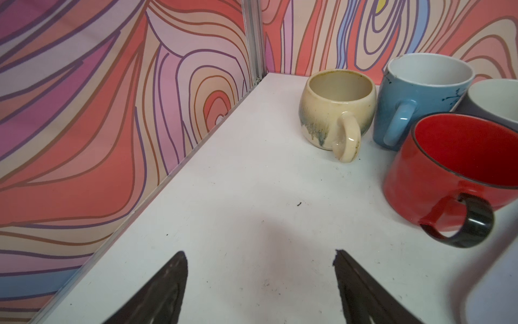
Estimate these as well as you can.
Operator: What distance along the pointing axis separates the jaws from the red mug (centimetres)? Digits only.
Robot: 6.0
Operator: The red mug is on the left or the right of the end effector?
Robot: right
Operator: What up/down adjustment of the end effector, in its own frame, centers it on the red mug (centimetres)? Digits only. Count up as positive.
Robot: 1.0
